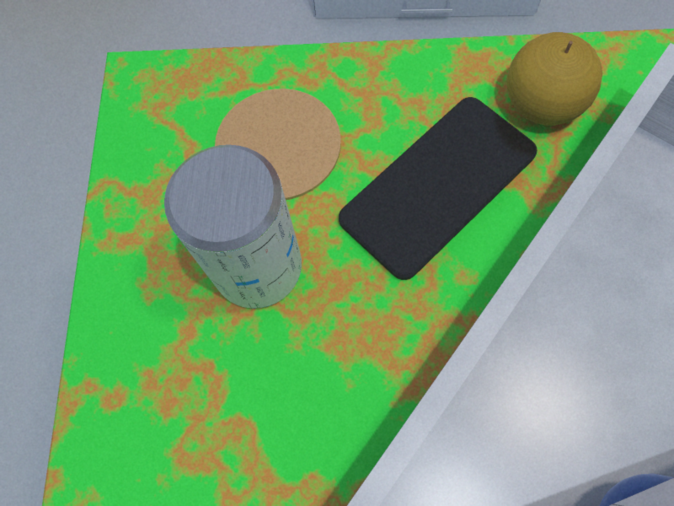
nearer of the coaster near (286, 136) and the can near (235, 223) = can
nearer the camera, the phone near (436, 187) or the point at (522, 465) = point at (522, 465)
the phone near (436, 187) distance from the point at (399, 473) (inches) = 8.5
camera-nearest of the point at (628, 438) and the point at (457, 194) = point at (628, 438)
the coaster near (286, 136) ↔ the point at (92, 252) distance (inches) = 6.8
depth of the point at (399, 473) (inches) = 12.7
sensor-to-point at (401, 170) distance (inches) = 18.2
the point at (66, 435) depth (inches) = 16.2
